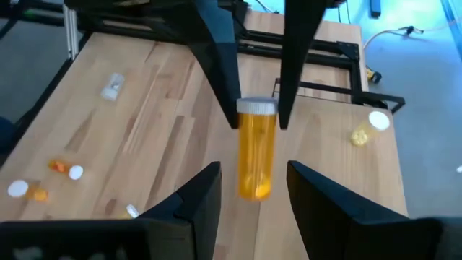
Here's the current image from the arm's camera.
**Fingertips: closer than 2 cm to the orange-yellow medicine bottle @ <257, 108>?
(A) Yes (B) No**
(B) No

